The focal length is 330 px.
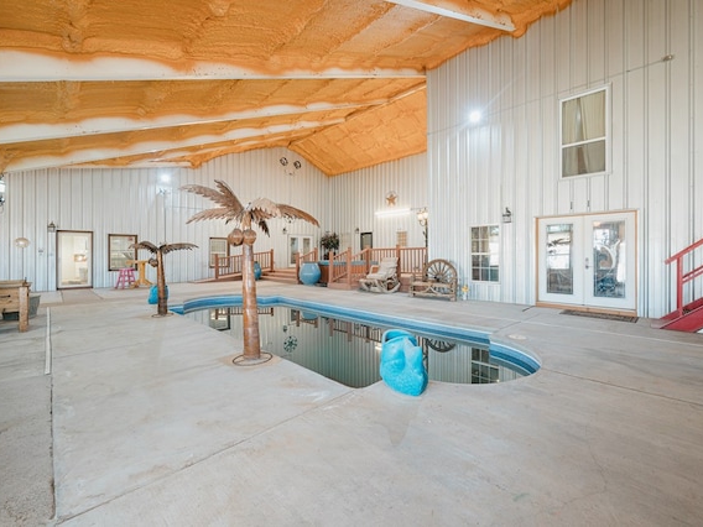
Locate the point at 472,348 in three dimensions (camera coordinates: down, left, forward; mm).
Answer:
(1233, -1765, 4693)

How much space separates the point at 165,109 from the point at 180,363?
5.06 meters

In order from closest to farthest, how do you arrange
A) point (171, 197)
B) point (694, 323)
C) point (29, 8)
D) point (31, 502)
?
point (31, 502)
point (29, 8)
point (694, 323)
point (171, 197)

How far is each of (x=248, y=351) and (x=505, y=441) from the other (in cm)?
272

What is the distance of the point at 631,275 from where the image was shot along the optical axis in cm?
568

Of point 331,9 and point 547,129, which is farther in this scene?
point 547,129

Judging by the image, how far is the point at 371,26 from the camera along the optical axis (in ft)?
18.6

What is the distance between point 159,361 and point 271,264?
37.7 ft

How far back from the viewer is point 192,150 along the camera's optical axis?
10.8 meters

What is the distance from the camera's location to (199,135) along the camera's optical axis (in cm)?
857

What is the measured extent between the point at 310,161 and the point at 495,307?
14.1 meters

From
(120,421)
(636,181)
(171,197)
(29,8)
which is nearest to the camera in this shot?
(120,421)

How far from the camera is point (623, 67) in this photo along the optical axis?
18.9 feet

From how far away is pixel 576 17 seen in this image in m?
6.28

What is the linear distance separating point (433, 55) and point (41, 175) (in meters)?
12.9

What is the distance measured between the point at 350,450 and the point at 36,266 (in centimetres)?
1394

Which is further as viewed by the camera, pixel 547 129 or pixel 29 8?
pixel 547 129

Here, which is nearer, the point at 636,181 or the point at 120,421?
the point at 120,421

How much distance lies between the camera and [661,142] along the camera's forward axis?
537cm

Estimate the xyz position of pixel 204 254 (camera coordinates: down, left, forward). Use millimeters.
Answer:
(-409, 6416, 14626)

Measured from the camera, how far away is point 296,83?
6.80 meters

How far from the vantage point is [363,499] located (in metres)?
1.51

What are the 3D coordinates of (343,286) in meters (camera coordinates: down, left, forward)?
(0.77, 0.24, 11.00)
